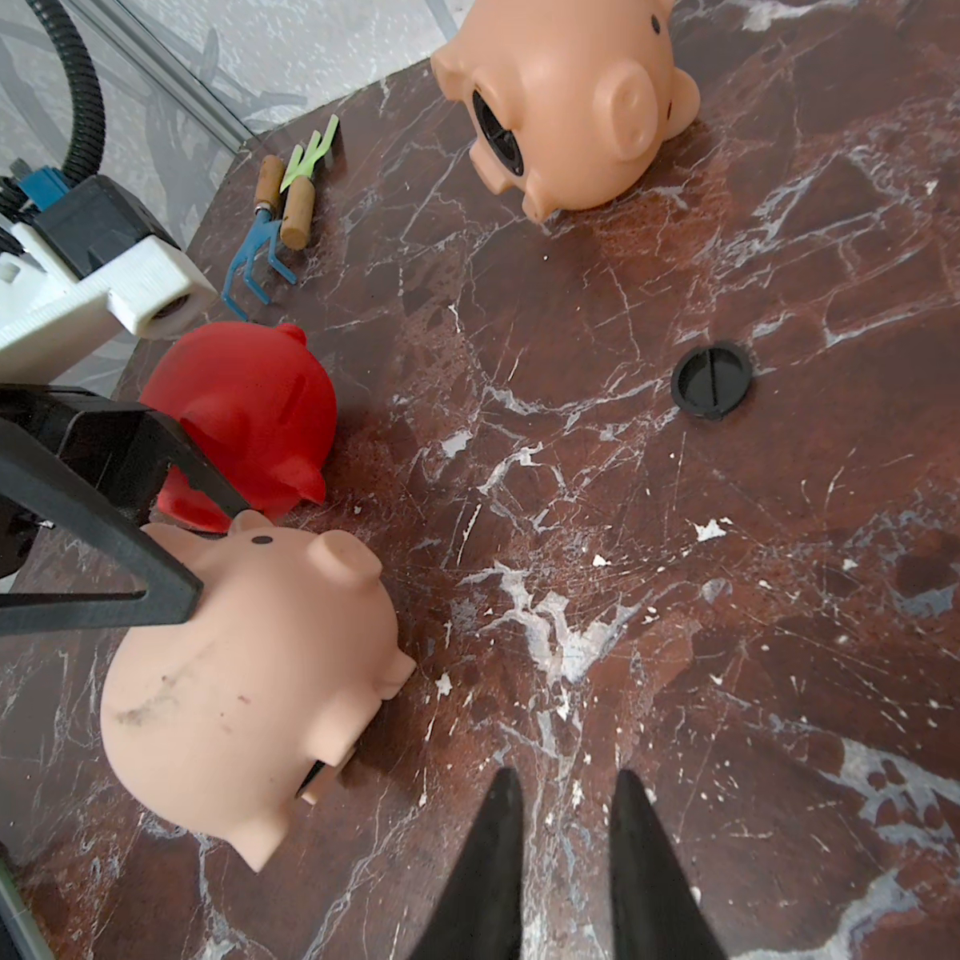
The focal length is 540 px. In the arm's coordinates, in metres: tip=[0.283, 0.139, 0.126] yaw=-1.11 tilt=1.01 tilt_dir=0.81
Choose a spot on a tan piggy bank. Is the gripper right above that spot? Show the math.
Tan piggy bank: pixel (250, 691)
Where the gripper would land: (727, 780)
Offset right in the image ~ -0.150 m
Offset up in the image ~ 0.026 m
Image right, in the arm's axes = (cos(yaw), sin(yaw)) = (cos(-1.11), sin(-1.11)) = (0.445, -0.896)
Image up, in the arm's axes = (-sin(yaw), cos(yaw)) = (0.896, 0.445)
Move = offset right * image right + offset up * image up = -0.150 * (0.445, -0.896) + 0.026 * (0.896, 0.445) = (-0.043, 0.146) m
Goal = tip + move = (0.283, 0.139) + (-0.043, 0.146) = (0.240, 0.285) m
Distance to move = sqrt((-0.043)**2 + 0.146**2) = 0.152 m
Lined up (within 0.02 m)? 0.152 >= 0.02, so no
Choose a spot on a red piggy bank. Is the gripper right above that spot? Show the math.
Red piggy bank: pixel (238, 382)
Where the gripper would land: (727, 780)
Offset right in the image ~ -0.233 m
Offset up in the image ~ 0.187 m
Image right, in the arm's axes = (cos(yaw), sin(yaw)) = (cos(-1.11), sin(-1.11)) = (0.445, -0.896)
Image up, in the arm's axes = (-sin(yaw), cos(yaw)) = (0.896, 0.445)
Move = offset right * image right + offset up * image up = -0.233 * (0.445, -0.896) + 0.187 * (0.896, 0.445) = (0.064, 0.292) m
Goal = tip + move = (0.283, 0.139) + (0.064, 0.292) = (0.347, 0.431) m
Distance to move = sqrt(0.064**2 + 0.292**2) = 0.299 m
Lined up (within 0.02 m)? 0.299 >= 0.02, so no
